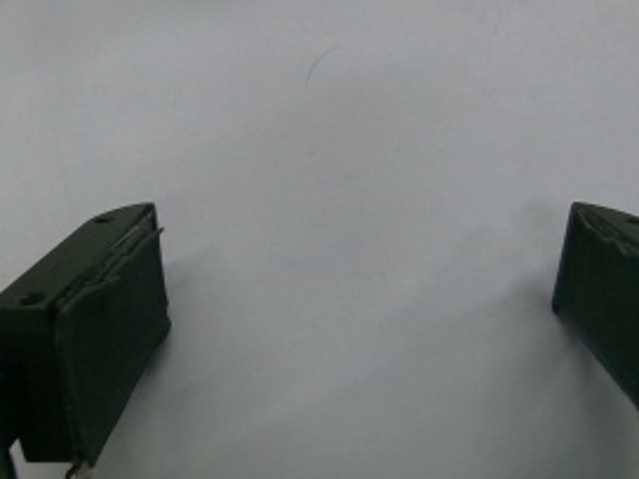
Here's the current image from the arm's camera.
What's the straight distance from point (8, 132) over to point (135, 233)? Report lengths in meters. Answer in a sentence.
The Euclidean distance from point (8, 132) to point (135, 233) measures 0.066 meters.
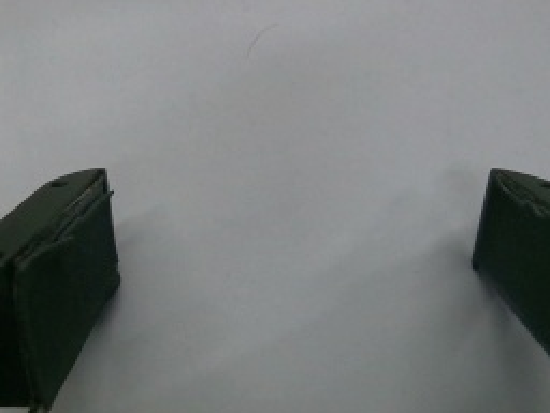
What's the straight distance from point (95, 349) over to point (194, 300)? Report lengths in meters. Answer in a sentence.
The Euclidean distance from point (95, 349) to point (194, 300) measures 0.022 meters.
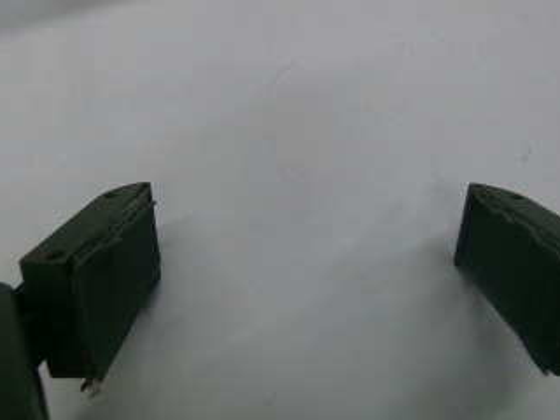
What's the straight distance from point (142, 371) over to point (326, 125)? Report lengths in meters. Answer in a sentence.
The Euclidean distance from point (142, 371) to point (326, 125) measures 0.088 meters.
